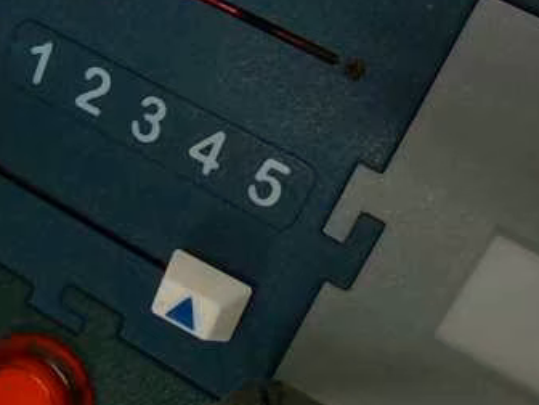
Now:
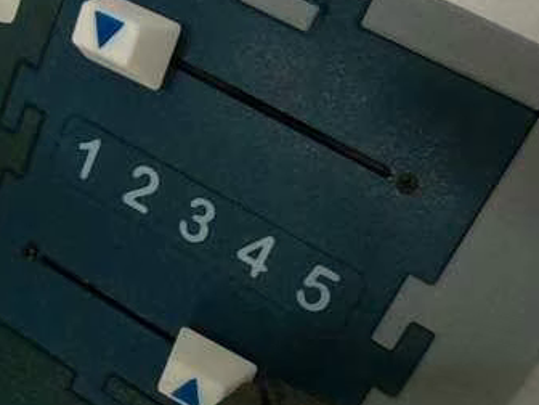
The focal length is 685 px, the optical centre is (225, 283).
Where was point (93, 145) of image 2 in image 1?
[45, 48]
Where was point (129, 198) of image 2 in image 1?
[81, 101]
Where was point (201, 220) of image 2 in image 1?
[153, 120]
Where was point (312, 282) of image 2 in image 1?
[262, 176]
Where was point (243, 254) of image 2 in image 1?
[194, 152]
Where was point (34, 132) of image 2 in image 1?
out of view
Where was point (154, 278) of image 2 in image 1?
[108, 182]
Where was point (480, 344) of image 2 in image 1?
[430, 232]
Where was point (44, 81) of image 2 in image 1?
out of view
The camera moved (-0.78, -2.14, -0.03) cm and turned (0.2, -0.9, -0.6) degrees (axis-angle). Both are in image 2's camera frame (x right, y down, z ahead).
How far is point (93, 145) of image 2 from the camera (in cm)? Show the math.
Same point in image 1: (45, 48)
Lens distortion: small
Corrected for the turn = (45, 48) rotated by (-0.2, 0.9, 0.6) degrees = (59, 50)
Disparity in y = 50 - 145 = -95 px
Pixels from centre = 50 - 283 = -233 px
Depth = (focal length × move down - pixels from centre × move ahead) / disparity = (685 × (-2.14) - (-233) × (-0.03)) / (-95) = (-1465.9 - 6.99) / (-95) = -1472.89 / (-95) = 15.5 cm
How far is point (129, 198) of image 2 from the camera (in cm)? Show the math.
Same point in image 1: (81, 101)
Lens distortion: small
Corrected for the turn = (81, 101) rotated by (-0.2, 0.9, 0.6) degrees = (94, 103)
Disparity in y = 103 - 198 = -95 px
Pixels from centre = 103 - 283 = -180 px
Depth = (focal length × move down - pixels from centre × move ahead) / disparity = (685 × (-2.14) - (-180) × (-0.03)) / (-95) = (-1465.9 - 5.4) / (-95) = -1471.3 / (-95) = 15.5 cm
